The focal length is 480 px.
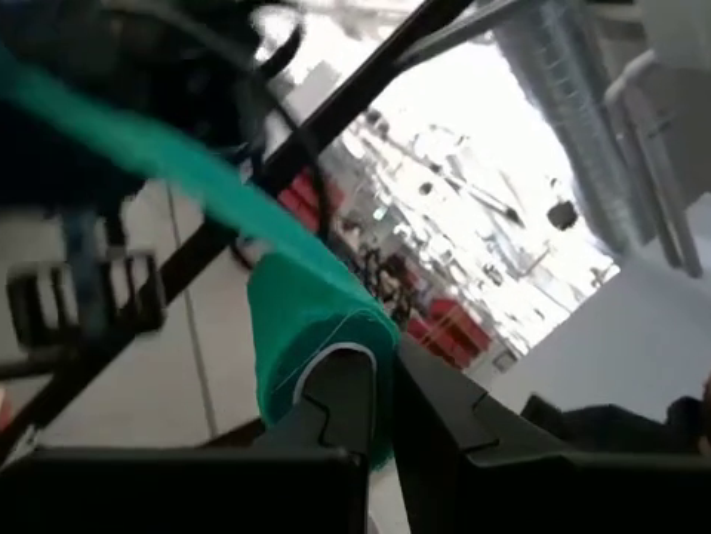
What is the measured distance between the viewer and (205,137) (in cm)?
22.7

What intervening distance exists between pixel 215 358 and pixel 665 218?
279.1 centimetres

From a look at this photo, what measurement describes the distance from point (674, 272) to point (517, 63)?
58.91 inches

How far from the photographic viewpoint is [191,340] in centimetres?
319.2

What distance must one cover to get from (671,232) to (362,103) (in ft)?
8.510

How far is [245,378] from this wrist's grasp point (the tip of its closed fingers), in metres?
3.468

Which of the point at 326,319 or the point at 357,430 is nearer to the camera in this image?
the point at 357,430

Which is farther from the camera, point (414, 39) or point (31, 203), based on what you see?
point (414, 39)

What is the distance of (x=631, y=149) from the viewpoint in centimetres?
232.2

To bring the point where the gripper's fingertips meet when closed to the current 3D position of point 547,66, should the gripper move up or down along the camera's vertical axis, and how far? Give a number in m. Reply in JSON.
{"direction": "up", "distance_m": 1.091}

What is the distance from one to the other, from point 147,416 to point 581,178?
290.7 centimetres

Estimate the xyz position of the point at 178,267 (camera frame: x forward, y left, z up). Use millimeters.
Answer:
(603, 228, -1)

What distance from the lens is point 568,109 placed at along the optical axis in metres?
2.770

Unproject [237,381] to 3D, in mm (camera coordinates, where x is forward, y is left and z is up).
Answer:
(3253, 814, -791)

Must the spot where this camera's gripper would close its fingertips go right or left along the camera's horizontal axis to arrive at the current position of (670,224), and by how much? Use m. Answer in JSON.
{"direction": "right", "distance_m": 1.615}

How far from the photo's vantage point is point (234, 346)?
3647 mm

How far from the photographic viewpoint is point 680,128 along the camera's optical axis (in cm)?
224.9

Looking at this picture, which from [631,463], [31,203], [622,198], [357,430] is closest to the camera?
[631,463]

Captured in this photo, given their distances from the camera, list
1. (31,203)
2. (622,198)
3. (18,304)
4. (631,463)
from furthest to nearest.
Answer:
(622,198) → (18,304) → (31,203) → (631,463)

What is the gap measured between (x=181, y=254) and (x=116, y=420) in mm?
1829

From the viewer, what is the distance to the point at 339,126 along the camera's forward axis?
0.591 meters

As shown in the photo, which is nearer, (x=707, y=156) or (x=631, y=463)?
(x=631, y=463)

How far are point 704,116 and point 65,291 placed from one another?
2.756 m

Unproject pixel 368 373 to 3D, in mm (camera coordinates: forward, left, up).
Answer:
(82, -2, -18)

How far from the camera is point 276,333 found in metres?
0.101

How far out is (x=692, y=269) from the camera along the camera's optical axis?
270.2 cm

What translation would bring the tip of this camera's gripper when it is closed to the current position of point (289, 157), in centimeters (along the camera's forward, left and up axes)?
(47.6, 8.5, 15.3)
